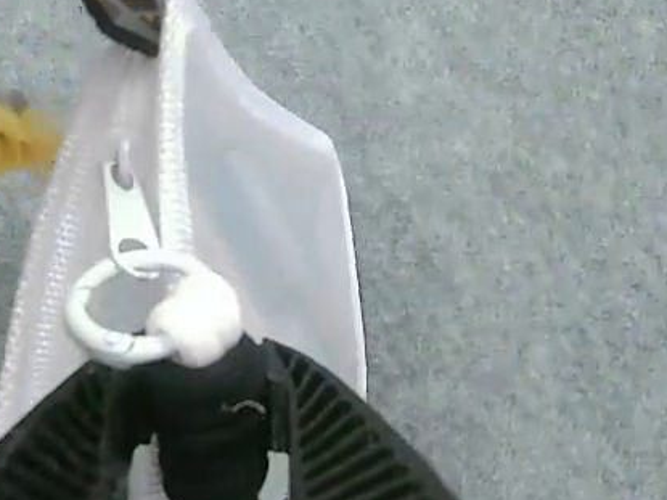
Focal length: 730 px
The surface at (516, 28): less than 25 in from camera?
Yep
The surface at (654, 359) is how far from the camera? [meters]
0.366 m
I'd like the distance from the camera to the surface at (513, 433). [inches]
13.3 in
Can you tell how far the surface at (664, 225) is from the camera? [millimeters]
379 mm
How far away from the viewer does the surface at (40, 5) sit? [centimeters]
30.0 cm
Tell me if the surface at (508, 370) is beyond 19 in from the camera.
Nope
